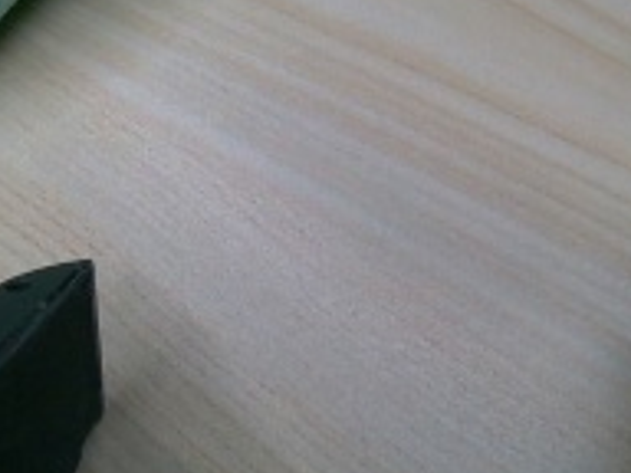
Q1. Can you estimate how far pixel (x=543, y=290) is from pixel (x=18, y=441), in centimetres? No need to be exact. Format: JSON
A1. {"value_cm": 8}

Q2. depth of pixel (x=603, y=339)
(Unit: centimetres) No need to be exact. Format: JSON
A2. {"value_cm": 11}

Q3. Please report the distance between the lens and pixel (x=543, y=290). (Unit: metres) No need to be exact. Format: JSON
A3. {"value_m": 0.11}

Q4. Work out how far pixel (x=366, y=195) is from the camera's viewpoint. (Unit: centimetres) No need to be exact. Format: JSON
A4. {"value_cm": 12}

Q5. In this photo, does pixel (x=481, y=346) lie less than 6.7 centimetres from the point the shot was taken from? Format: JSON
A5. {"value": false}

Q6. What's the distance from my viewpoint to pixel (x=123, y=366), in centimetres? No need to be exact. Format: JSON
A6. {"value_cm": 11}

